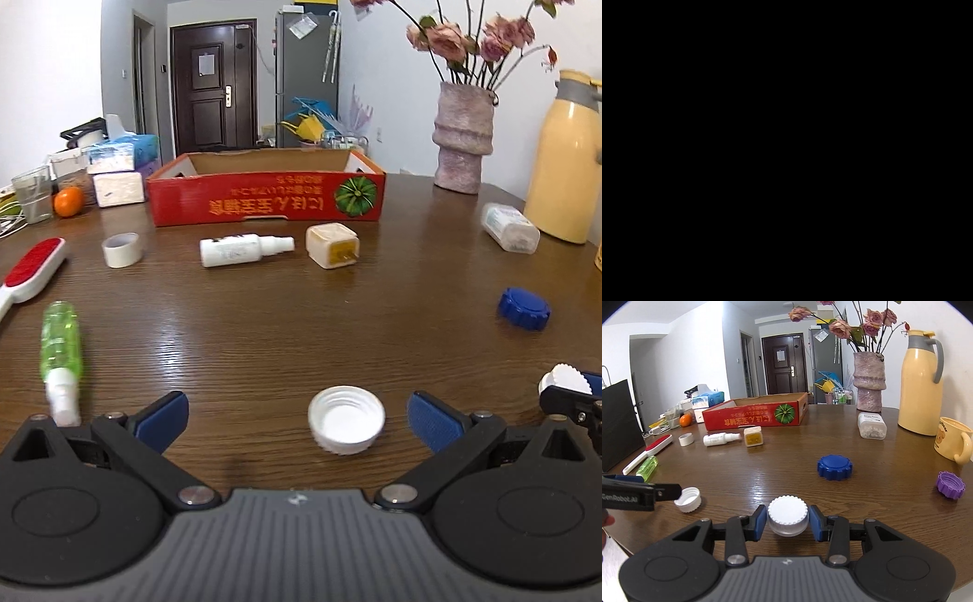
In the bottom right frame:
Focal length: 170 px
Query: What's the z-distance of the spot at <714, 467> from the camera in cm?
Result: Approximately 31.5 cm.
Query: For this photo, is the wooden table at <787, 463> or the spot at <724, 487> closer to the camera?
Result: The spot at <724, 487> is in front.
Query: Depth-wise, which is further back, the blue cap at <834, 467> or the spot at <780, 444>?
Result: The spot at <780, 444> is more distant.
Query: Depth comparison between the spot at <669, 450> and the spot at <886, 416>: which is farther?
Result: The spot at <886, 416> is the farther one.
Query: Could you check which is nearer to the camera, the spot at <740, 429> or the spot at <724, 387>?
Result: Going with the spot at <740, 429>.
